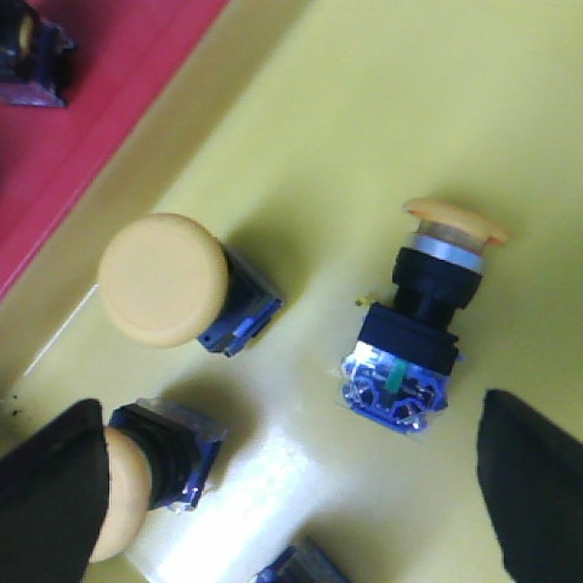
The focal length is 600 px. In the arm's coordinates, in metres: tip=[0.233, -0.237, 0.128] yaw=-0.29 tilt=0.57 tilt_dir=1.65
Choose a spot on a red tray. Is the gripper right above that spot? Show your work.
Red tray: at (33, 158)
Spot straight below the gripper: (362, 415)
Error right in the image ~ -0.142 m
Error up in the image ~ 0.111 m
Image right, in the arm's axes = (cos(yaw), sin(yaw)) = (cos(-0.29), sin(-0.29)) = (0.958, -0.286)
Image up, in the arm's axes = (-sin(yaw), cos(yaw)) = (0.286, 0.958)
Move = error right * image right + error up * image up = -0.142 * (0.958, -0.286) + 0.111 * (0.286, 0.958) = (-0.104, 0.147) m
Goal = tip + move = (0.233, -0.237) + (-0.104, 0.147) = (0.129, -0.090) m
Length of the move = sqrt((-0.104)**2 + 0.147**2) = 0.180 m
Lined up (within 0.02 m)? 0.180 >= 0.02, so no
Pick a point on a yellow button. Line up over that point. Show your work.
Yellow button: at (163, 267)
Spot straight below the gripper: (362, 415)
Error right in the image ~ -0.046 m
Error up in the image ~ 0.044 m
Image right, in the arm's axes = (cos(yaw), sin(yaw)) = (cos(-0.29), sin(-0.29)) = (0.958, -0.286)
Image up, in the arm's axes = (-sin(yaw), cos(yaw)) = (0.286, 0.958)
Move = error right * image right + error up * image up = -0.046 * (0.958, -0.286) + 0.044 * (0.286, 0.958) = (-0.031, 0.055) m
Goal = tip + move = (0.233, -0.237) + (-0.031, 0.055) = (0.202, -0.182) m
Length of the move = sqrt((-0.031)**2 + 0.055**2) = 0.063 m
Lined up before moving (within 0.02 m)? 0.063 >= 0.02, so no
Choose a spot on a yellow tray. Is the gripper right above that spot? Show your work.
Yellow tray: at (311, 115)
Spot straight below the gripper: (362, 415)
Error right in the image ~ -0.018 m
Error up in the image ~ 0.118 m
Image right, in the arm's axes = (cos(yaw), sin(yaw)) = (cos(-0.29), sin(-0.29)) = (0.958, -0.286)
Image up, in the arm's axes = (-sin(yaw), cos(yaw)) = (0.286, 0.958)
Move = error right * image right + error up * image up = -0.018 * (0.958, -0.286) + 0.118 * (0.286, 0.958) = (0.017, 0.118) m
Goal = tip + move = (0.233, -0.237) + (0.017, 0.118) = (0.250, -0.119) m
Length of the move = sqrt(0.017**2 + 0.118**2) = 0.119 m
Lined up (within 0.02 m)? 0.119 >= 0.02, so no
